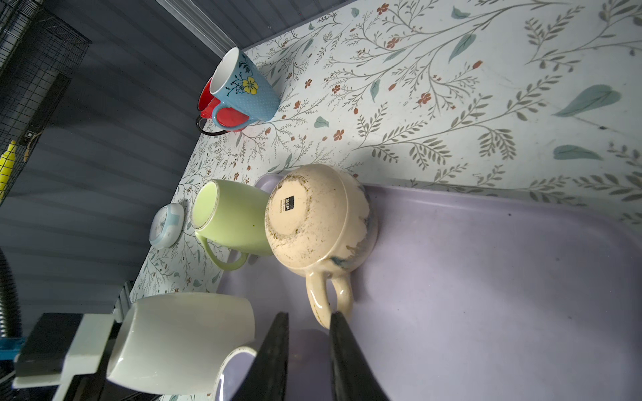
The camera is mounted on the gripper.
### How much is the distance from the spot at pixel x=46, y=245 to the white mug at x=181, y=340, in inches? Tell me briefly.
Somewhere around 23.8 in.

### What's the z-distance of the beige mug at x=313, y=222 from the camera, in inches? Tell me briefly.
The depth is 6.7 in.

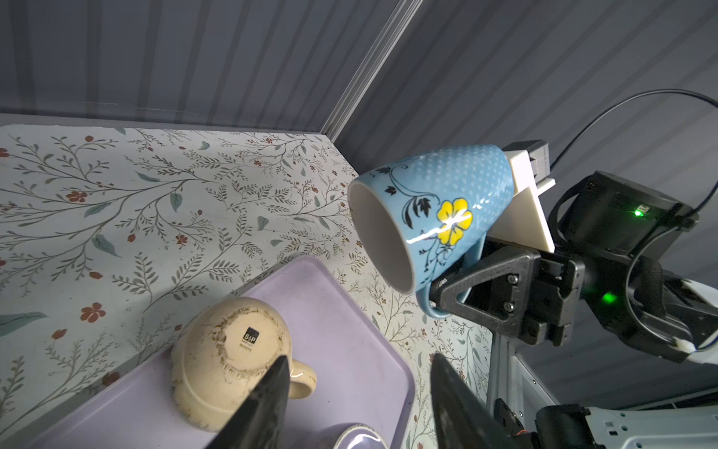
### How much is the distance from the upside-down beige mug at x=229, y=357 to the spot at pixel x=132, y=423, in inches? Tell me briefly.
Somewhere around 4.0 in.

### What's the z-distance of the upside-down beige mug at x=229, y=357 from the camera, in inches? Tell me briefly.
The depth is 7.7 in.

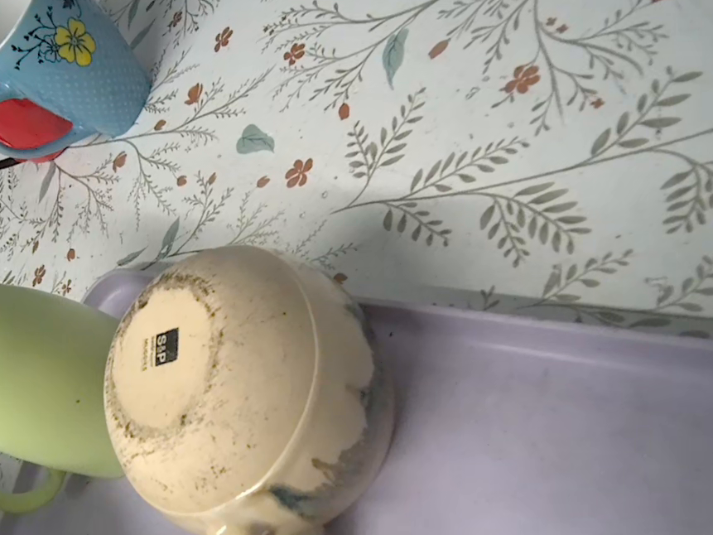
### How much is the distance from the spot at pixel x=501, y=445 to the beige round mug at x=232, y=387, in inches? Tell me briefly.
Somewhere around 4.0 in.

### What's the z-distance of the green mug at x=16, y=379 from the camera, in inches? Tell me briefly.
The depth is 8.3 in.

